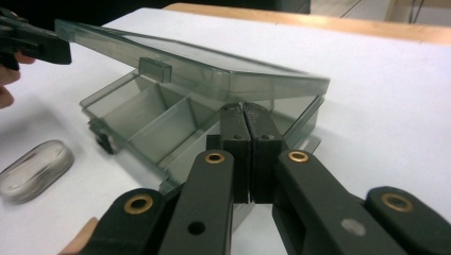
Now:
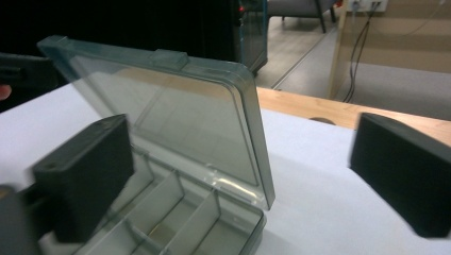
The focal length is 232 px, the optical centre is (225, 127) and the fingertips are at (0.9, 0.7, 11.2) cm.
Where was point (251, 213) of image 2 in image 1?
[305, 96]
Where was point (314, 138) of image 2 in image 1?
[371, 51]
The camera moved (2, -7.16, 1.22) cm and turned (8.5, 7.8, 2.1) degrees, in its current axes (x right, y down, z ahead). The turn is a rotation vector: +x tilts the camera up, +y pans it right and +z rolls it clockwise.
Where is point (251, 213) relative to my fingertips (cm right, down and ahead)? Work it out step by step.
Match in image 1: (305, 96)
Lens distortion: small
Without the rotation = (305, 96) rotated by (-8.5, -7.8, -2.1) degrees = (270, 129)
Disparity in y = 129 − 213 = -84 px
Pixels from centre = 129 − 127 = 2 px
Depth = (focal length × move down − pixels from centre × move ahead) ÷ disparity = (232 × (-7.16) − 2 × 1.22) ÷ (-84) = (-1661.12 − 2.44) ÷ (-84) = -1663.56 ÷ (-84) = 19.8 cm
Right of the camera = (x − centre x) × depth ÷ focal length = (251 − 225) × 19.8 ÷ 232 = 2.2 cm
Down from the camera = (y − centre y) × depth ÷ focal length = (213 − 127) × 19.8 ÷ 232 = 7.3 cm
Offset = (right, down, depth) − fingertips = (2.2, 7.3, 19.8) − (0.9, 0.7, 11.2) = (1.3, 6.6, 8.6) cm
Would closing now pinch that exact spot? no
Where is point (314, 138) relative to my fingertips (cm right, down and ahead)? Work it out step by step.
Match in image 1: (371, 51)
Lens distortion: small
Without the rotation = (371, 51) rotated by (-8.5, -7.8, -2.1) degrees = (324, 87)
Disparity in y = 87 − 138 = -51 px
Pixels from centre = 87 − 127 = -40 px
Depth = (focal length × move down − pixels from centre × move ahead) ÷ disparity = (232 × (-7.16) − (-40) × 1.22) ÷ (-51) = (-1661.12 − (-48.8)) ÷ (-51) = -1612.32 ÷ (-51) = 31.6 cm
Right of the camera = (x − centre x) × depth ÷ focal length = (314 − 225) × 31.6 ÷ 232 = 12.1 cm
Down from the camera = (y − centre y) × depth ÷ focal length = (138 − 127) × 31.6 ÷ 232 = 1.5 cm
Offset = (right, down, depth) − fingertips = (12.1, 1.5, 31.6) − (0.9, 0.7, 11.2) = (11.2, 0.8, 20.4) cm
Would closing now pinch that exact spot? no
